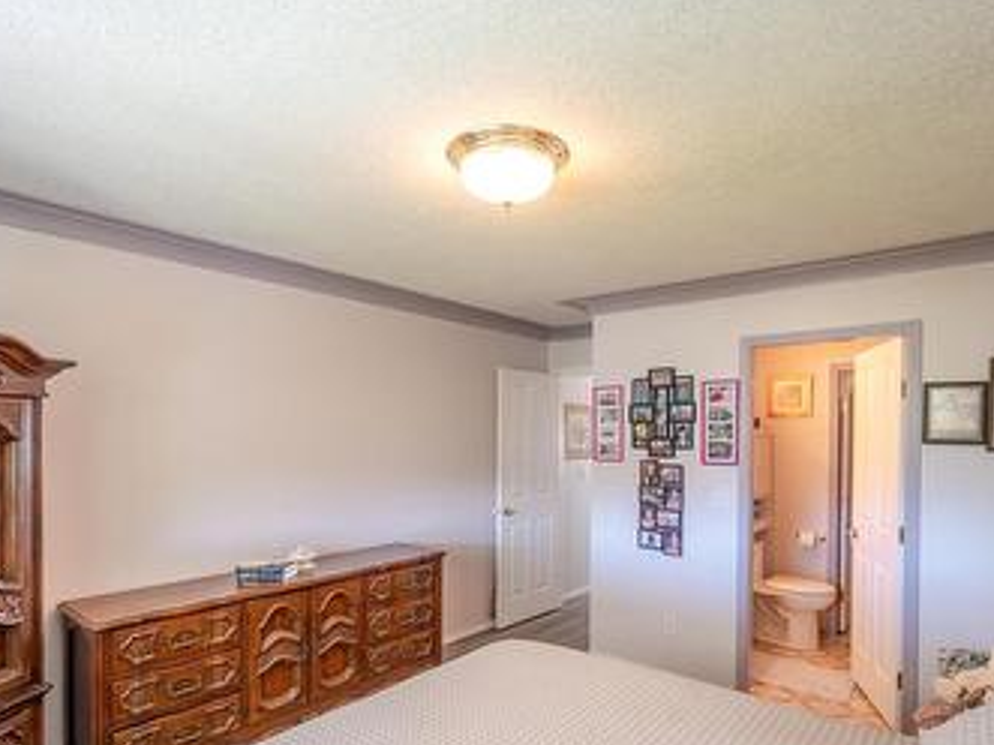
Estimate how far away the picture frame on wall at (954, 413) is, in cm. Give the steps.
Edges: (922, 413), (987, 413)
Physical span ≈ 30.0 cm
Span in pixels = 987 - 922 = 65 px
Focal length ≈ 610 px
Distance from the camera = focal length × physical span / span in pixels = 610 × 30.0 / 65 = 281.5 cm
